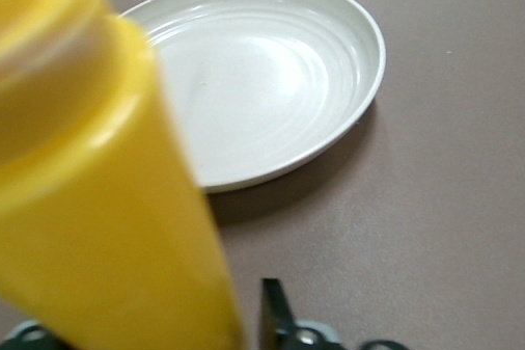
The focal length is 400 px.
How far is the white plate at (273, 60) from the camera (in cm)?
24.3
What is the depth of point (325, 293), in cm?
16.6
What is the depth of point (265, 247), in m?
0.18
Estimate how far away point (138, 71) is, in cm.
6.2
